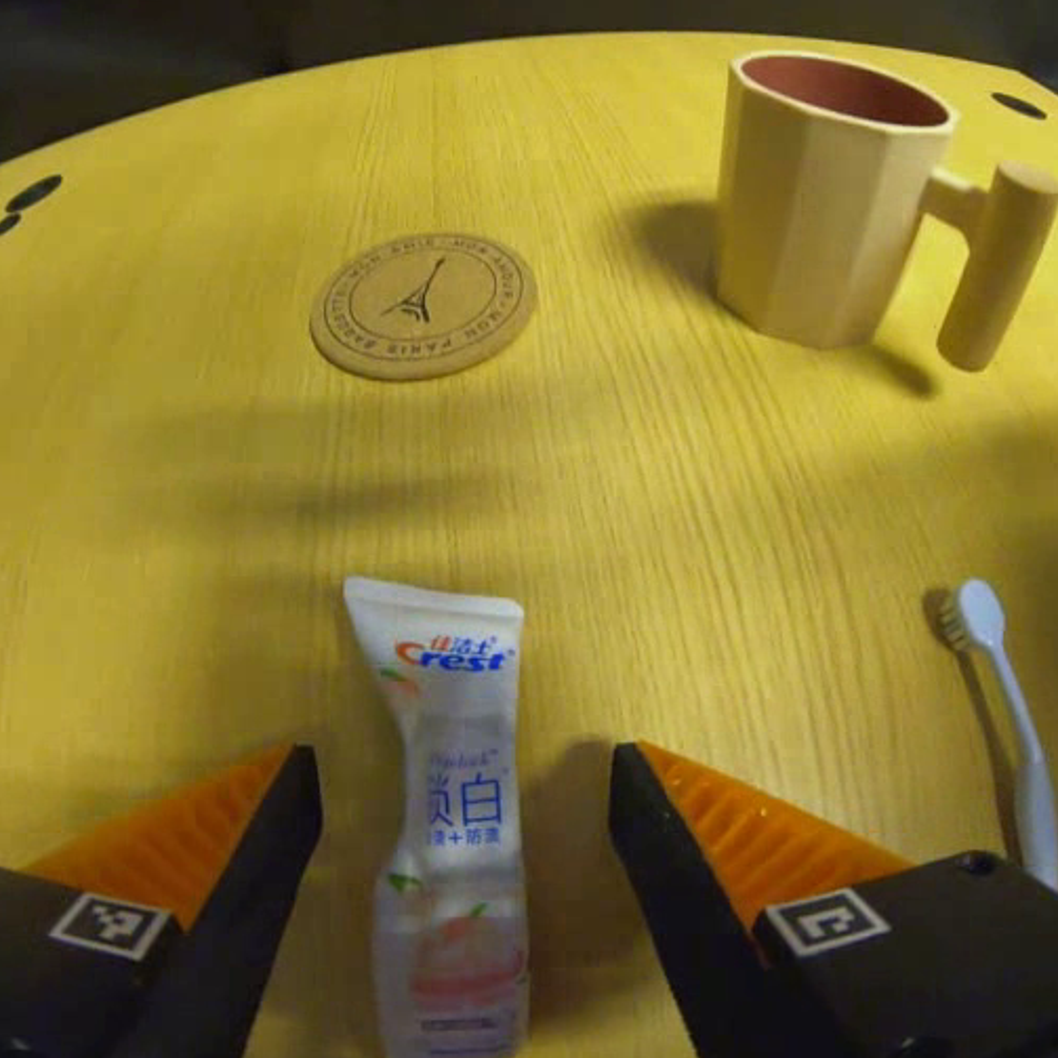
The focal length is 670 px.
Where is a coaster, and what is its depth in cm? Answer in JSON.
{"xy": [423, 306], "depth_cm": 25.7}
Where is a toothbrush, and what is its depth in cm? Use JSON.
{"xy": [974, 621], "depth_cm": 14.4}
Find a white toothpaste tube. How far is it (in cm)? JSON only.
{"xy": [440, 638], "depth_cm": 16.1}
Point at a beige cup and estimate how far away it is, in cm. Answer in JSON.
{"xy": [833, 179], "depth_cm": 15.8}
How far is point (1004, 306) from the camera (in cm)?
15.2
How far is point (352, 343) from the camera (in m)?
0.247
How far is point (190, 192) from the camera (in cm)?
35.5
